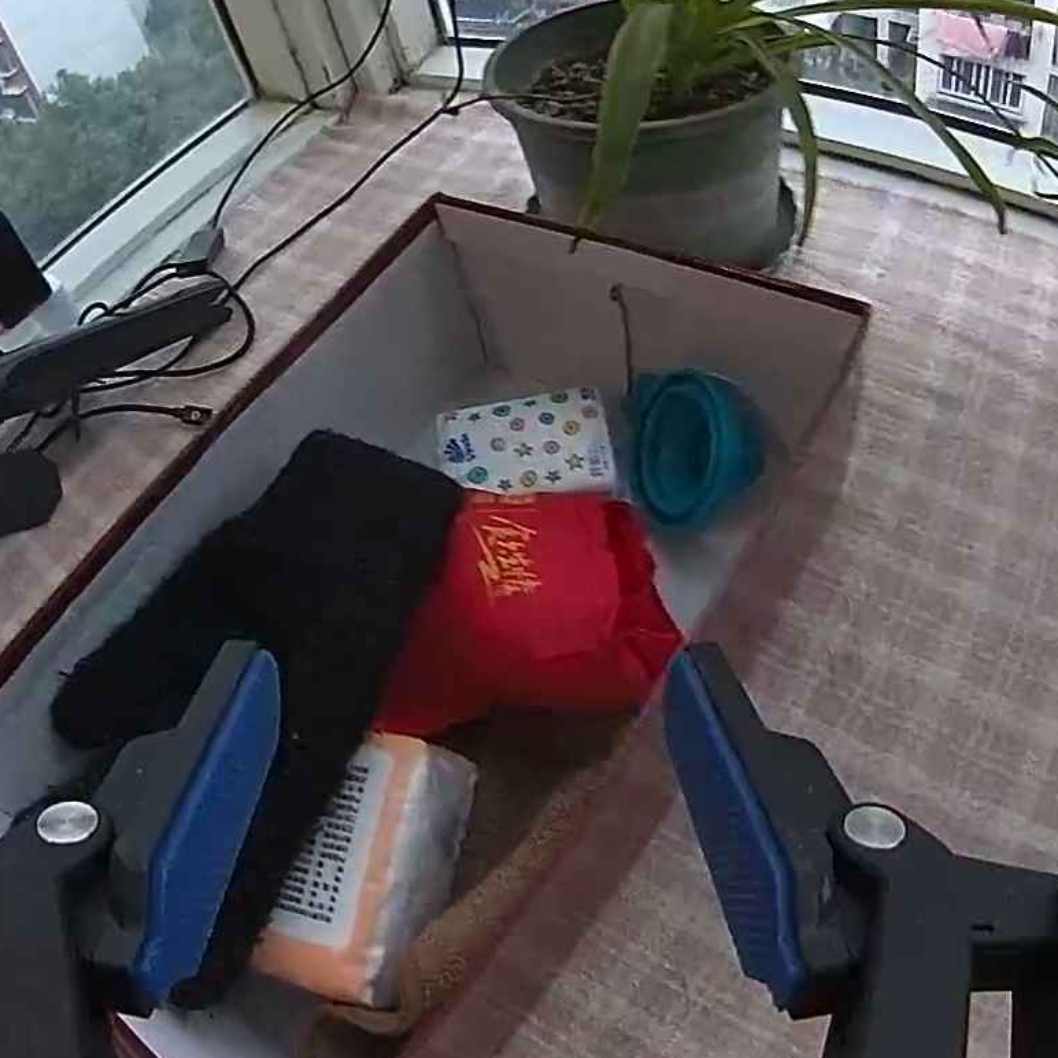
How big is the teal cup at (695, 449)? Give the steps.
Actual size ≈ 6.5 cm
Edges: (690, 367), (701, 531)
Apparent size = √((701 − 690)² + (531 − 367)²) = 164 px
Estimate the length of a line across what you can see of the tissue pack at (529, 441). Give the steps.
Actual size ≈ 7.3 cm
Edges: (437, 441), (611, 441)
Apparent size = 611 − 437 = 174 px
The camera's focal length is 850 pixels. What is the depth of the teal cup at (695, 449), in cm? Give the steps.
Distance = focal length × actual size ÷ apparent size = 850 × 6.5 ÷ 164 = 33.7 cm
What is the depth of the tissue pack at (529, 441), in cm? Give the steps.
Distance = focal length × actual size ÷ apparent size = 850 × 7.3 ÷ 174 = 35.7 cm
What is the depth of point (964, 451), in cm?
32.8
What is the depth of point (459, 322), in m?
0.394
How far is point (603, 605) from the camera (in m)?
0.250
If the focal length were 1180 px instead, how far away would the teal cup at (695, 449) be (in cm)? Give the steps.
Distance = focal length × actual size ÷ apparent size = 1180 × 6.5 ÷ 164 = 46.8 cm
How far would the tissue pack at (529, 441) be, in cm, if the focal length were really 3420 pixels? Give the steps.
Distance = focal length × actual size ÷ apparent size = 3420 × 7.3 ÷ 174 = 143.5 cm
